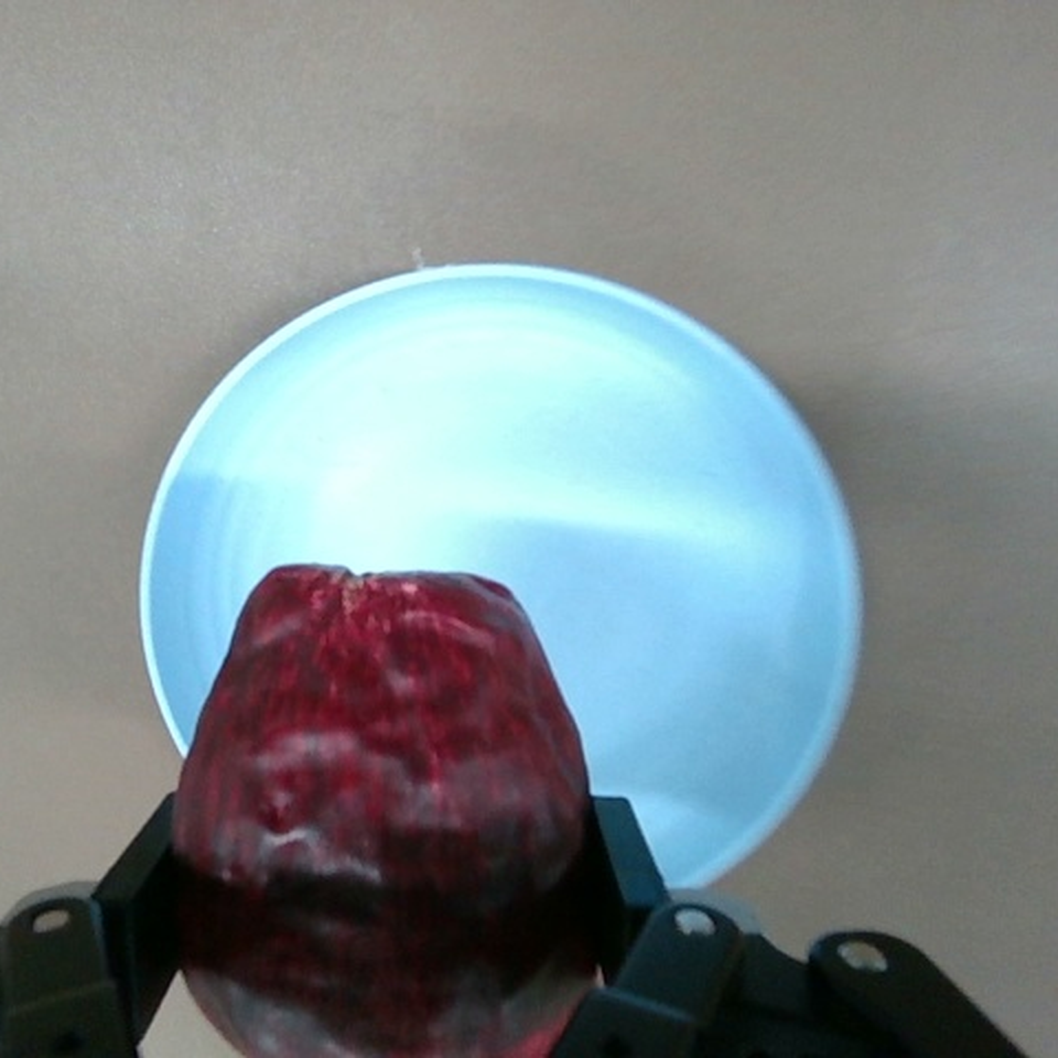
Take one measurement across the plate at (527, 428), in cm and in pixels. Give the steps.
Physical span ≈ 19.5 cm
Opposite edges: (173, 454), (855, 642)
Span in pixels = √((855 − 173)² + (642 − 454)²) = 707 px
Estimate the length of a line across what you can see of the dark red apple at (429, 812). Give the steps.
Physical span ≈ 6.2 cm
Opposite edges: (177, 812), (585, 812)
Span in pixels = 585 − 177 = 408 px
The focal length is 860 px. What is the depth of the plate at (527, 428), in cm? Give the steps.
Distance = focal length × physical span ÷ span in pixels = 860 × 19.5 ÷ 707 = 23.7 cm
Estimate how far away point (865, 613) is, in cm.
25.2
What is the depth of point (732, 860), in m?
0.247
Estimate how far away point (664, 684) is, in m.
0.252
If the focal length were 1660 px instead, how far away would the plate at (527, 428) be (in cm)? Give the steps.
Distance = focal length × physical span ÷ span in pixels = 1660 × 19.5 ÷ 707 = 45.8 cm
